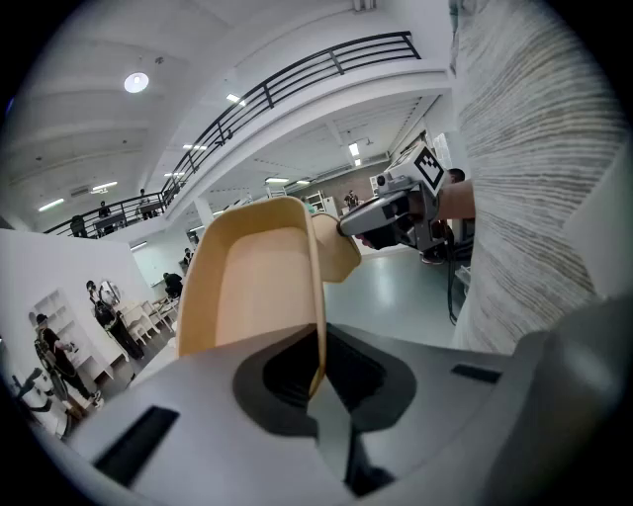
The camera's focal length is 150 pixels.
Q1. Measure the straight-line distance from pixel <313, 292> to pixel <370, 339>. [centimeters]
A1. 8

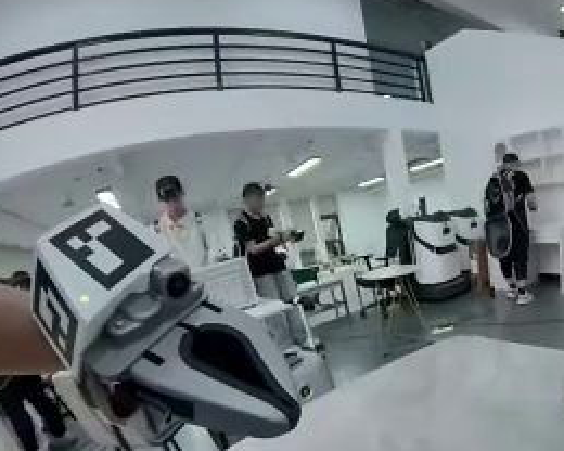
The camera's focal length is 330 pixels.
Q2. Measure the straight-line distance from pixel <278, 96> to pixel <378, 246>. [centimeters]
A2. 263

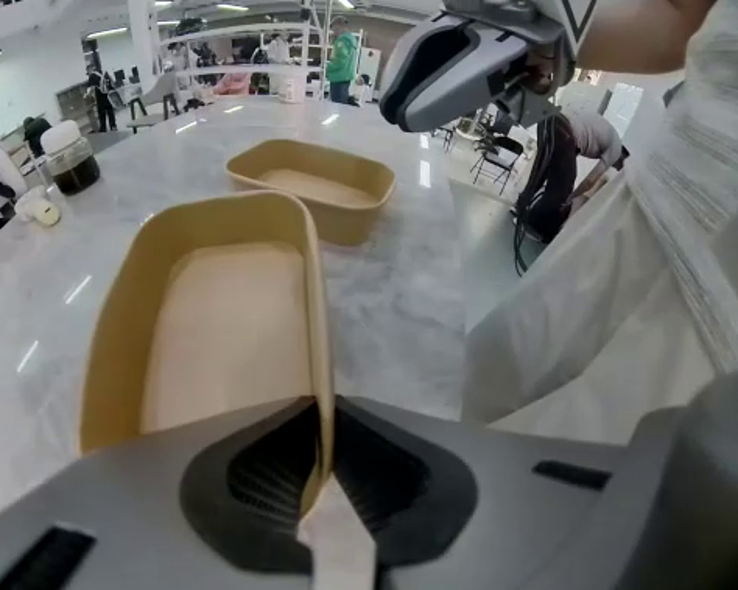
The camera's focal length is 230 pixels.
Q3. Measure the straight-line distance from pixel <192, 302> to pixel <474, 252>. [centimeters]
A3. 187

